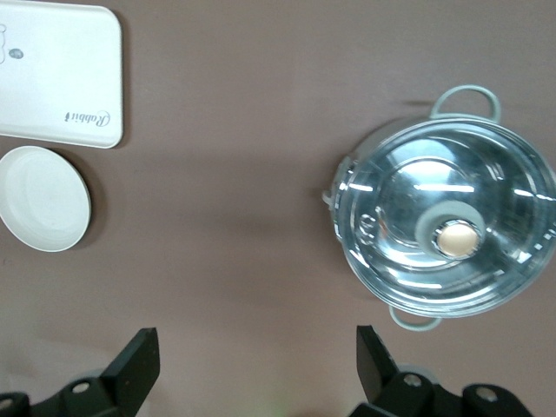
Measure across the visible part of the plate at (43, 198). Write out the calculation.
Physical size ≈ 19.6 cm
Opposite edges: (45, 148), (45, 251)
Apparent size = 251 − 148 = 103 px
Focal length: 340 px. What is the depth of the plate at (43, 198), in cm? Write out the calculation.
Distance from the camera = focal length × physical size ÷ apparent size = 340 × 19.6 ÷ 103 = 64.7 cm
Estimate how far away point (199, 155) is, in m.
0.561
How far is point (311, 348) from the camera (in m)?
0.612
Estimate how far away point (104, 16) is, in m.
0.529
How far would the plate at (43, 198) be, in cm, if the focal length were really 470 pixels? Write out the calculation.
Distance from the camera = focal length × physical size ÷ apparent size = 470 × 19.6 ÷ 103 = 89.4 cm
